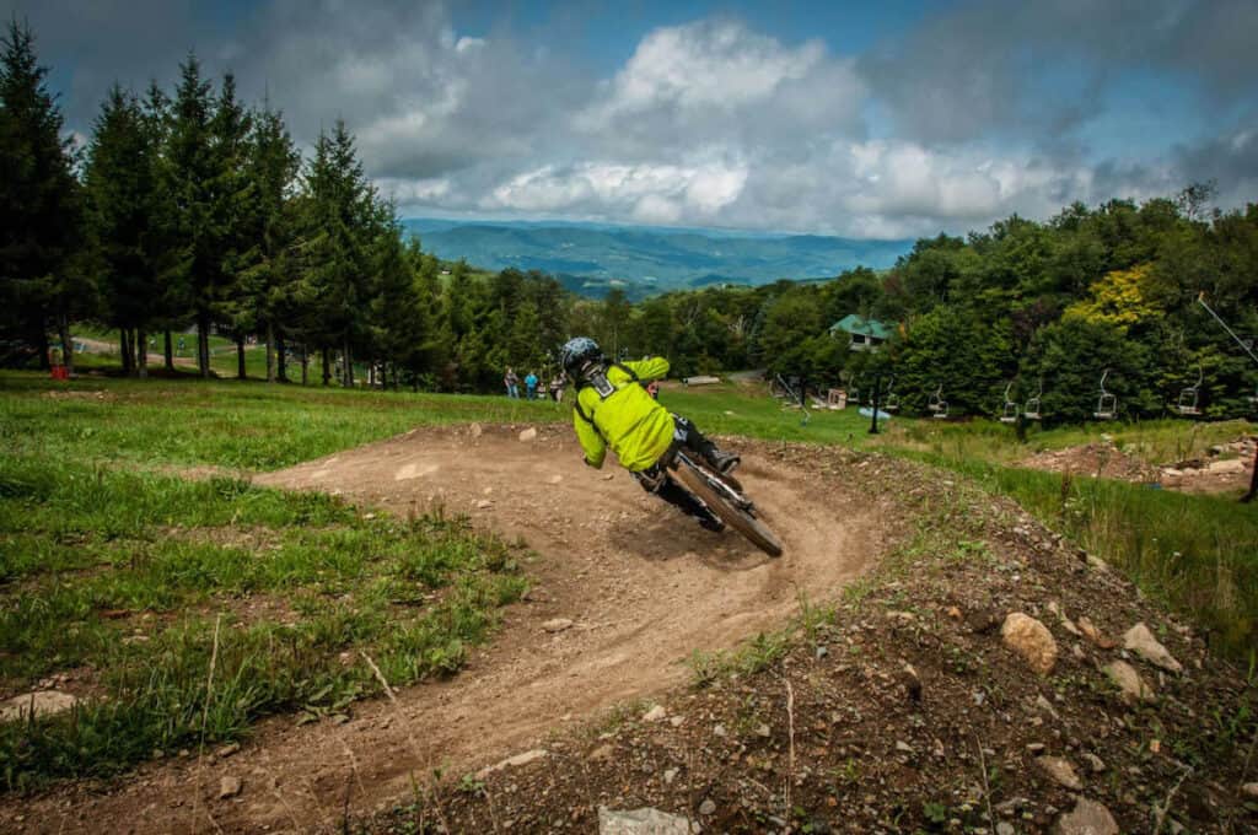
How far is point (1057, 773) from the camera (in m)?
4.375
